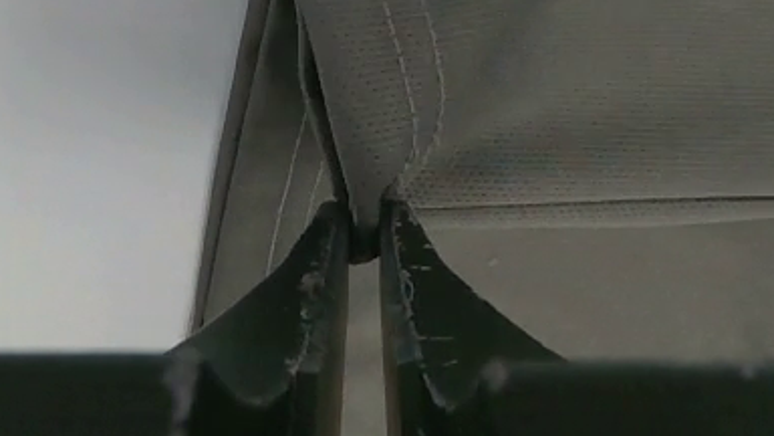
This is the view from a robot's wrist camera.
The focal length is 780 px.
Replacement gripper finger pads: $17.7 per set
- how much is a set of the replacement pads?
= $17.7 per set
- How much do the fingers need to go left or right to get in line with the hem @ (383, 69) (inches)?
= right: 0.2
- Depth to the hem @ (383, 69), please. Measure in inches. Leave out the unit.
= 5.3
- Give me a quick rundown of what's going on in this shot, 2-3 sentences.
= A dark two-fingered gripper is pinching an edge of grey-brown fabric that has stitched seams. More of the fabric is spread out behind and to the right. A plain pale surface shows on the left.
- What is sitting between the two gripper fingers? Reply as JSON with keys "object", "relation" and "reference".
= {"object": "corner of grey fabric", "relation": "between", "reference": "gripper fingers"}
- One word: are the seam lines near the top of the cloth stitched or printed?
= Stitched
